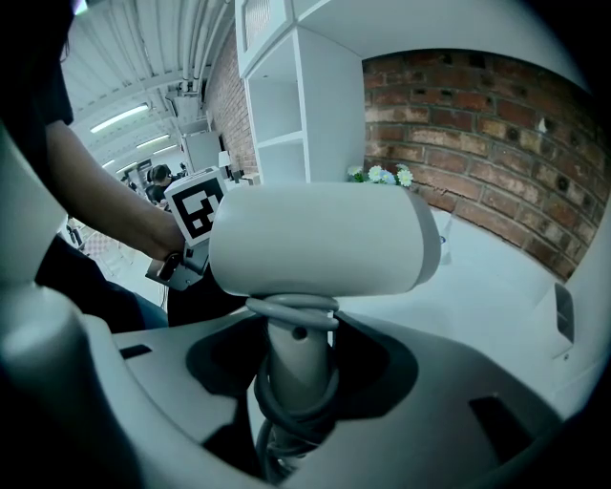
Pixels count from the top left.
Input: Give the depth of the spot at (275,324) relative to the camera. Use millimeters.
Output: 72
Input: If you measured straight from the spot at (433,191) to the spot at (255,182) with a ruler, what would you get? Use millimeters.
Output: 1106
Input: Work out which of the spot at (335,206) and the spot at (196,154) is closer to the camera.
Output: spot at (335,206)
